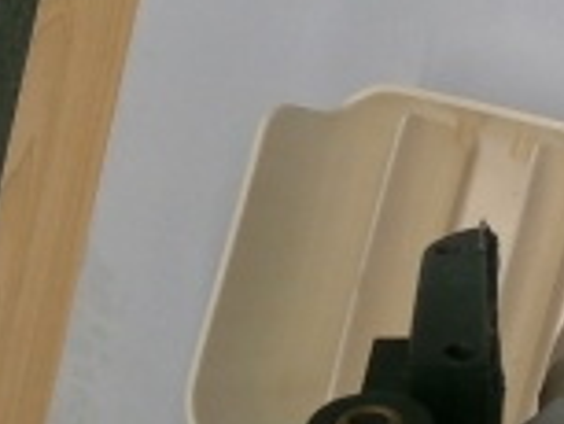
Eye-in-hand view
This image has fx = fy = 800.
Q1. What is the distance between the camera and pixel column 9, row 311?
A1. 0.486 meters

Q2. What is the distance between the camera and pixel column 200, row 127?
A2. 0.404 meters

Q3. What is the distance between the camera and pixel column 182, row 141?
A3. 0.409 meters

